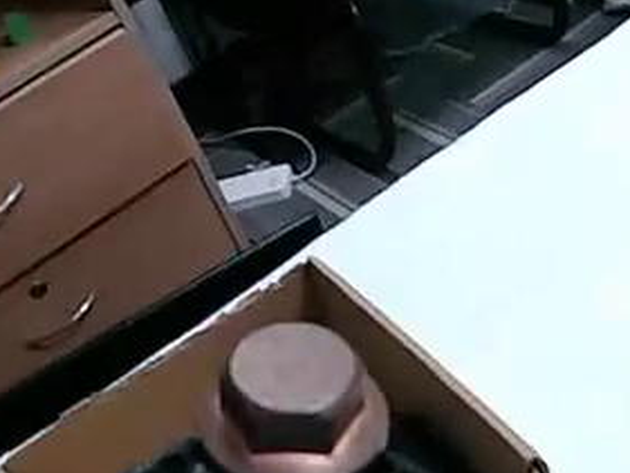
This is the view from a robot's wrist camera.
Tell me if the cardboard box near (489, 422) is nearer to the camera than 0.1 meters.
No.

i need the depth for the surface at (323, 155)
Roughly 1.94 meters.

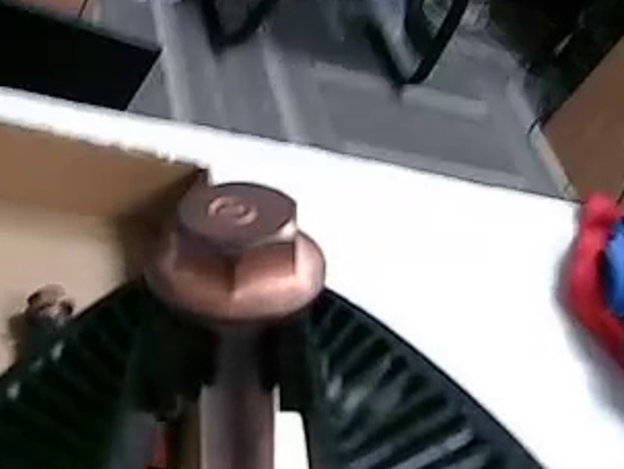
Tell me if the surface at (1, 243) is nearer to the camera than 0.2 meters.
No.

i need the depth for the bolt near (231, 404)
Roughly 0.13 meters.

